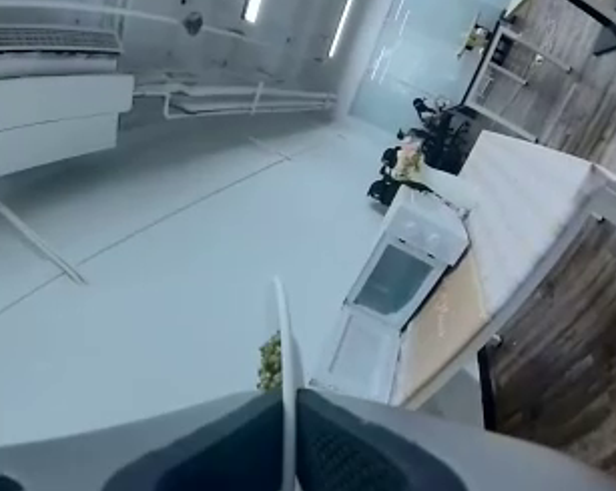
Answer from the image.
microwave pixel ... (x=398, y=275)
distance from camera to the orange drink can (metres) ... Not in the image
